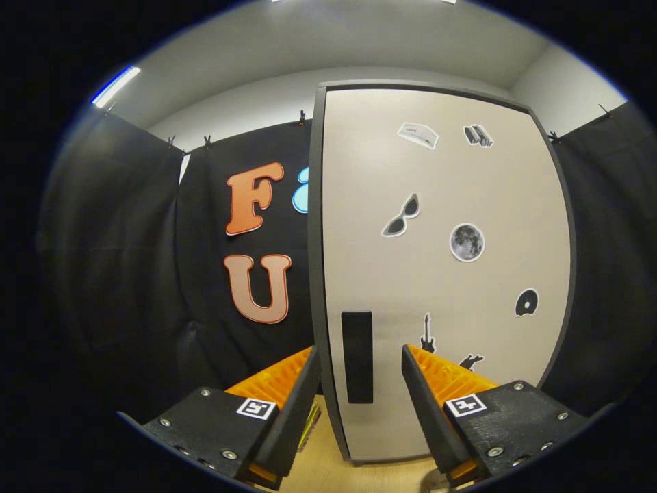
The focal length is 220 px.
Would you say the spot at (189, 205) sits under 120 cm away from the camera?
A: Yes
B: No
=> A: Yes
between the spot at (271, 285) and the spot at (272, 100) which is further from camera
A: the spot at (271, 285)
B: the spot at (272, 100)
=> B: the spot at (272, 100)
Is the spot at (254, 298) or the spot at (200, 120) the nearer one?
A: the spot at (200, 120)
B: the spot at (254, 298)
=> B: the spot at (254, 298)
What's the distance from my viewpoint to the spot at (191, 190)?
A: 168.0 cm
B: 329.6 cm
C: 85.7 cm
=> C: 85.7 cm
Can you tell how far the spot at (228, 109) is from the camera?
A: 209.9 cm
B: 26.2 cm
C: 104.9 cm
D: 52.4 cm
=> C: 104.9 cm
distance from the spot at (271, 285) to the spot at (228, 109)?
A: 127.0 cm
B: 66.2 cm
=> A: 127.0 cm
